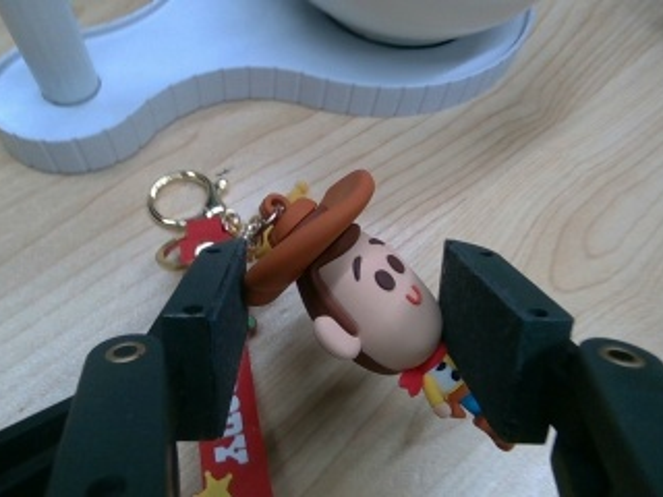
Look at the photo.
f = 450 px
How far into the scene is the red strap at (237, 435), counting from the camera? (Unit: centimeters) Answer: Somewhere near 11.6 centimeters.
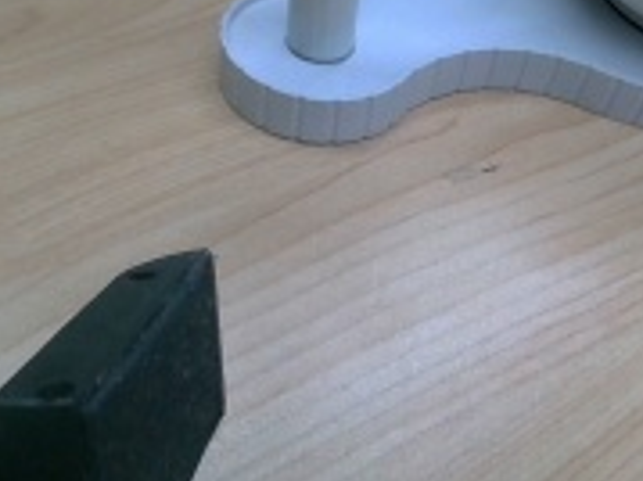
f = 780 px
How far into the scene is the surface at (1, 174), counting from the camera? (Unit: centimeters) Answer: Somewhere near 20.8 centimeters.
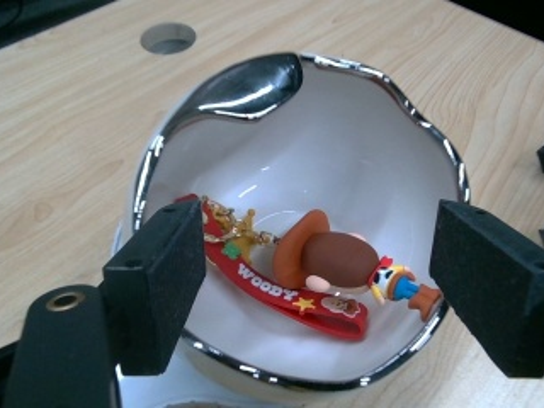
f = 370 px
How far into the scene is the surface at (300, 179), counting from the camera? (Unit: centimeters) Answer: Somewhere near 19.9 centimeters.
